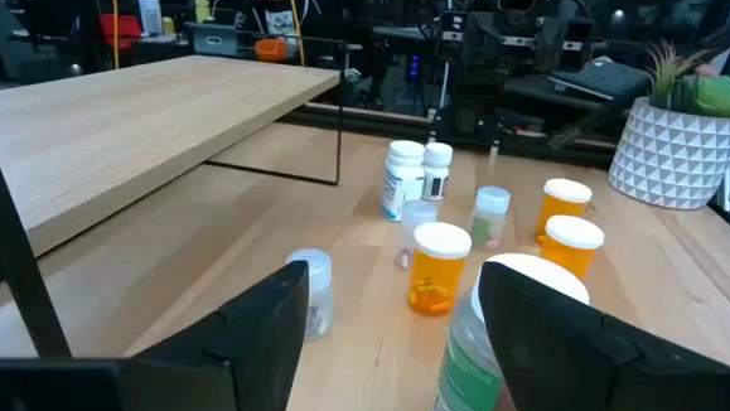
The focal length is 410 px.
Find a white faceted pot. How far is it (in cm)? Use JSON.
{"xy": [678, 148], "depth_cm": 54.9}
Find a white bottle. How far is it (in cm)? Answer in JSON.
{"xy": [405, 174], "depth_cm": 45.6}
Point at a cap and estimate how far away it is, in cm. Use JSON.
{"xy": [570, 230], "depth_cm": 35.1}
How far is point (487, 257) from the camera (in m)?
0.429
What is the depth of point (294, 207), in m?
0.497
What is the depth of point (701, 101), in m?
0.545
